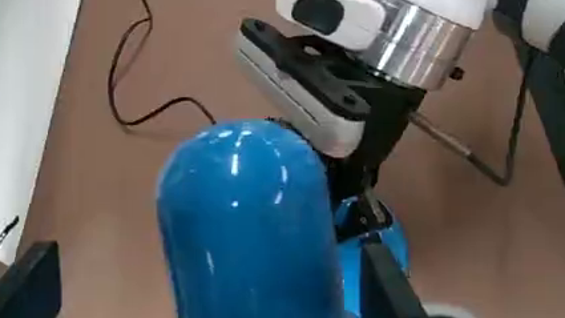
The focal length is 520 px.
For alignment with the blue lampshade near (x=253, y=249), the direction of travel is right.
